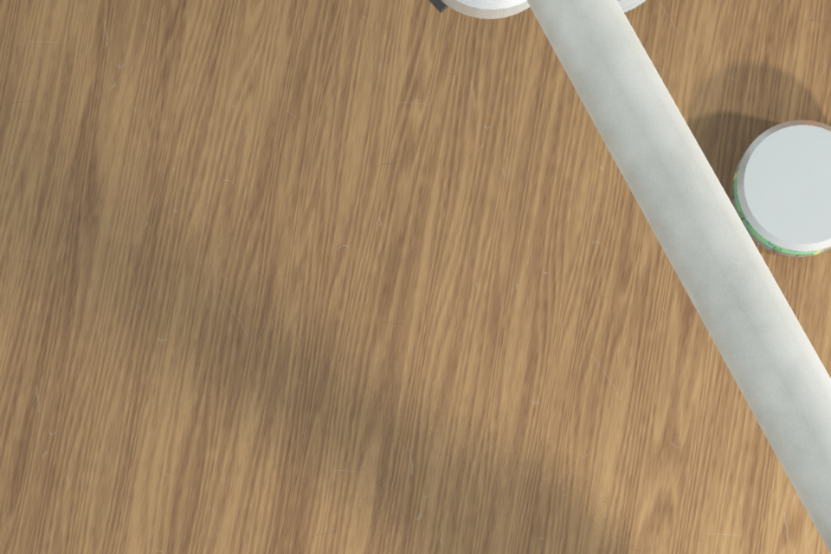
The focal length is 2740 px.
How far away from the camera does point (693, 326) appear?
5.795ft

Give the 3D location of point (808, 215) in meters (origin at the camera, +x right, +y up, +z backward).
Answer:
(0.250, 0.039, -1.740)

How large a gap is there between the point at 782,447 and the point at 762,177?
0.493 m

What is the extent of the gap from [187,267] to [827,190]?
16.27 inches

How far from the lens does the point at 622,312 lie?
1767mm

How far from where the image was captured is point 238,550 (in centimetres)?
174.7

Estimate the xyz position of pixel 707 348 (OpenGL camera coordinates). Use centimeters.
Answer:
(18.8, -4.6, -176.5)

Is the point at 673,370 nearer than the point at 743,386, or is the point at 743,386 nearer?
the point at 743,386

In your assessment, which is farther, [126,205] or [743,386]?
[126,205]

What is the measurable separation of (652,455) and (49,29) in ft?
1.575

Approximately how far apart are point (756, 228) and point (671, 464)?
0.161m

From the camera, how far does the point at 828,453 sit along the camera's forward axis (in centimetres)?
125.9

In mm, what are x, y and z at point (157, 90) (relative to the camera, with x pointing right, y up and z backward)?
(-168, 122, -1785)

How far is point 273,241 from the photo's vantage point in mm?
1773

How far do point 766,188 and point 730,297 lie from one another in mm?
458

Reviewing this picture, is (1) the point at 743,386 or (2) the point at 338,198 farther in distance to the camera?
(2) the point at 338,198

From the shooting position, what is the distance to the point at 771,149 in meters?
1.746

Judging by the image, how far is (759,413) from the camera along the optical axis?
128.4 cm

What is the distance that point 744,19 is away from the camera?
1.792 meters

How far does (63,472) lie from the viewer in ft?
5.751

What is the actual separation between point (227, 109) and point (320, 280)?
12.8 centimetres
